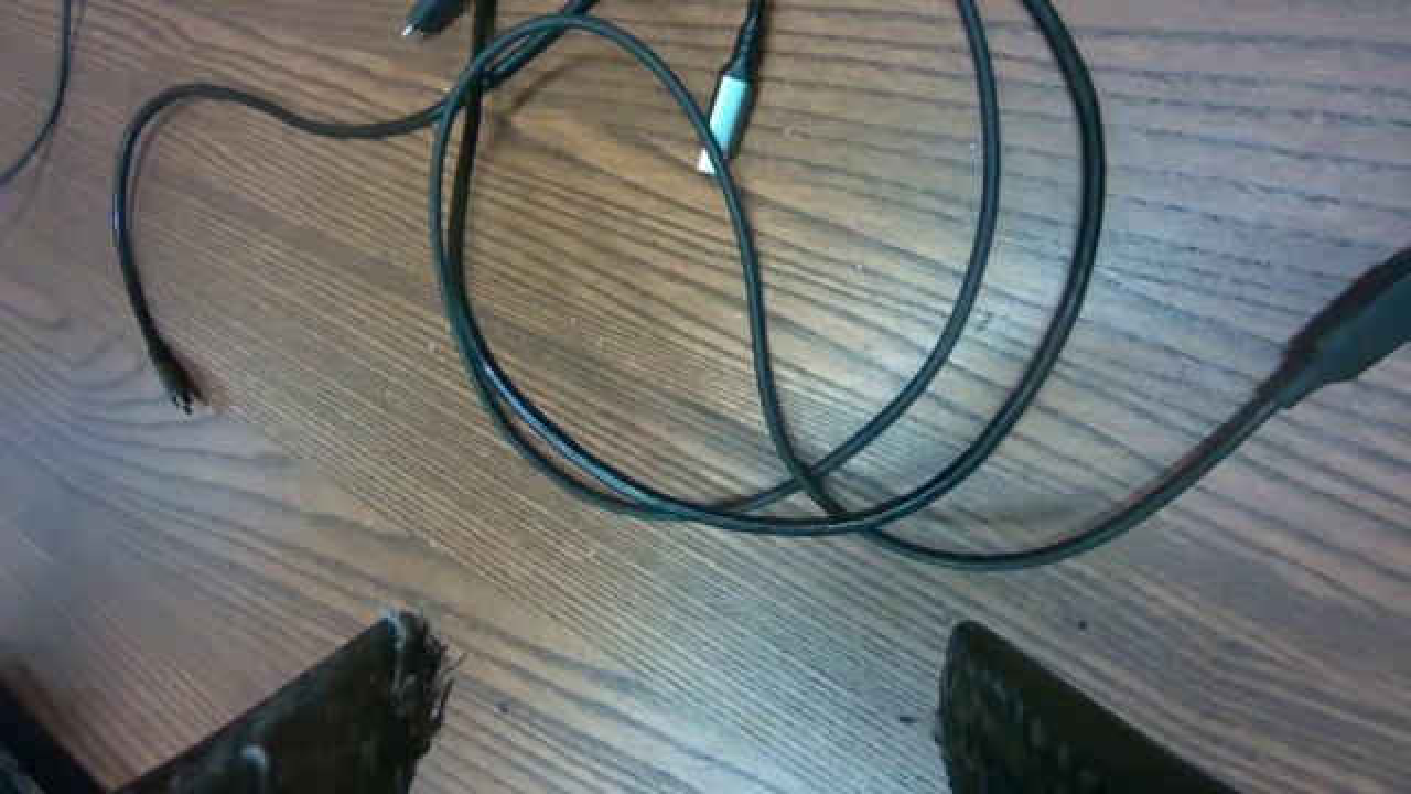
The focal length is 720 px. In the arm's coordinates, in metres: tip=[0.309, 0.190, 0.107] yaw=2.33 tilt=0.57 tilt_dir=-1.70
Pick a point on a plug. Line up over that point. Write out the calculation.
Plug: at (1359, 329)
Going straight down, the gripper lands at: (847, 526)
Error right in the image ≈ 0.110 m
Error up in the image ≈ 0.050 m
Image right, in the arm's axes = (cos(yaw), sin(yaw)) = (cos(2.33), sin(2.33)) = (-0.688, 0.725)
Image up, in the arm's axes = (-sin(yaw), cos(yaw)) = (-0.725, -0.688)
Move = error right × image right + error up × image up = 0.110 × (-0.688, 0.725) + 0.050 × (-0.725, -0.688) = (-0.112, 0.045) m
New position = tip + move = (0.309, 0.190) + (-0.112, 0.045) = (0.197, 0.235) m
Length of the move = √((-0.112)² + 0.045²) = 0.121 m
Already lined up (within 0.02 m)? 0.121 ≥ 0.02, so no
